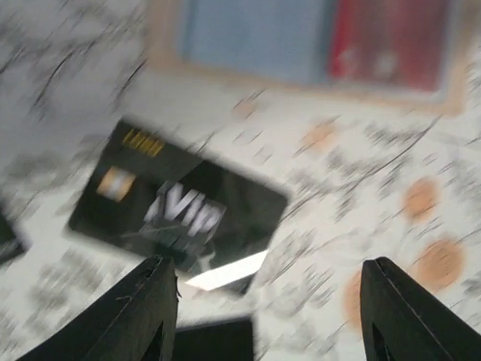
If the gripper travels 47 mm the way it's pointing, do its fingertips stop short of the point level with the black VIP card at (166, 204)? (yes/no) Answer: yes
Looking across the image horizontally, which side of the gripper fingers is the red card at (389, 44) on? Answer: right
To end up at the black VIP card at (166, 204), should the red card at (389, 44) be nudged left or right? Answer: left
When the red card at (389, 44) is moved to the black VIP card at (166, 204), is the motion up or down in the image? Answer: down
